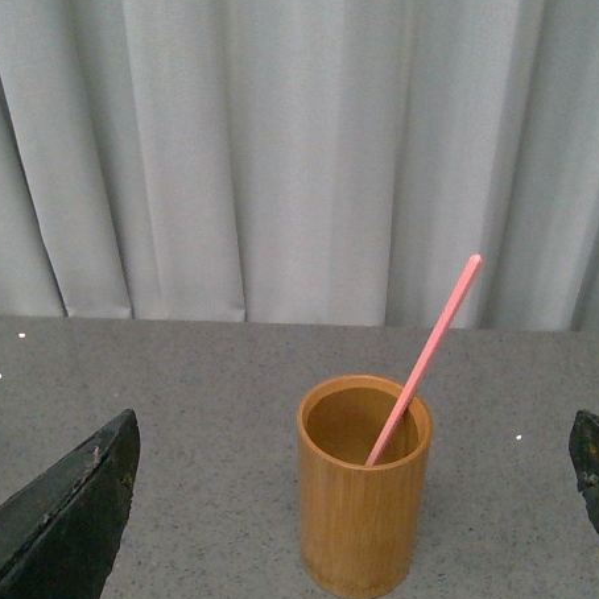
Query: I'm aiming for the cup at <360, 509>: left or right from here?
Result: Right, I think.
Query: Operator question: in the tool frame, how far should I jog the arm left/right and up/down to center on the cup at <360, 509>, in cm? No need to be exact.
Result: Go 3 cm right and 18 cm down.
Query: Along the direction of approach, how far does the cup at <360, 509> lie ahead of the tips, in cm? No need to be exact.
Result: I'd say 13 cm.
